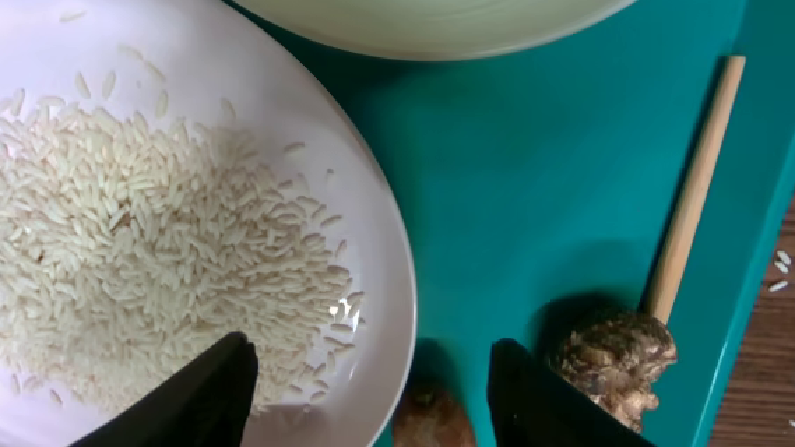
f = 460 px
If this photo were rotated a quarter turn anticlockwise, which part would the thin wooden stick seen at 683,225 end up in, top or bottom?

top

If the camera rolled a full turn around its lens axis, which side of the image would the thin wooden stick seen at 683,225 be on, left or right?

right

